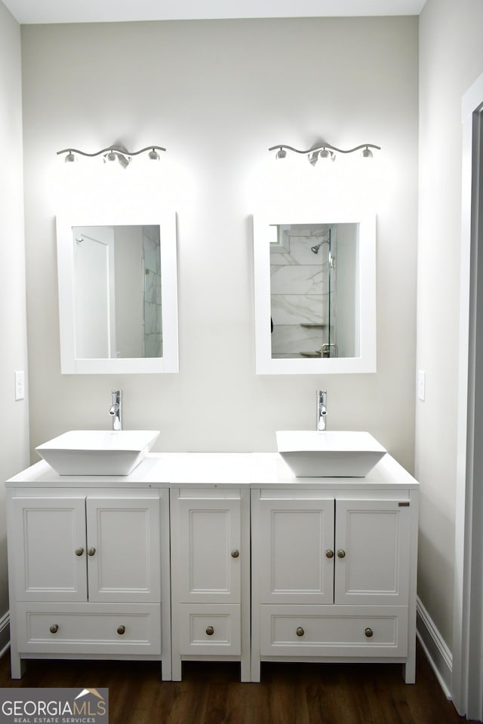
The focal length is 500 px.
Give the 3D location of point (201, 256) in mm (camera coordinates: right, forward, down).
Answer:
(-188, 2342, -490)

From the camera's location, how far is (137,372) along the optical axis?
92.0 inches

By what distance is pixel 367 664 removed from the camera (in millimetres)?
2057

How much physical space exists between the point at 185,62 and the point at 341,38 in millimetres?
713

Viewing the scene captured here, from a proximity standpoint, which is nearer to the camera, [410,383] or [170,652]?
[170,652]

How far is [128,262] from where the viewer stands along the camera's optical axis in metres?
2.32

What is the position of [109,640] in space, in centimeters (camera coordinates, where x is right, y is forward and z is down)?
(-51, 195, 108)

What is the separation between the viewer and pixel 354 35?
226cm

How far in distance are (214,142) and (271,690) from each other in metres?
2.30

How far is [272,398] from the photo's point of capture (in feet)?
7.76

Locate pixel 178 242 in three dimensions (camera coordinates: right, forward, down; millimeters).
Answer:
(-294, 2342, -557)

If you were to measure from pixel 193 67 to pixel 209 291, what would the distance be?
102 cm

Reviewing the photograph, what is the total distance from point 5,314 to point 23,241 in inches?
15.6

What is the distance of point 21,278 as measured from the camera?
7.68ft

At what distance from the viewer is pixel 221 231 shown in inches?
91.7

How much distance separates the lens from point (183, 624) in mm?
1934

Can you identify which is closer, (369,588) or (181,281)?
(369,588)

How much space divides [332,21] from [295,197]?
79 centimetres

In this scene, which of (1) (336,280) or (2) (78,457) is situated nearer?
(2) (78,457)

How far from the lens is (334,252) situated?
2.28m

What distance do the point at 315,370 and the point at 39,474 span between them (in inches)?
49.7
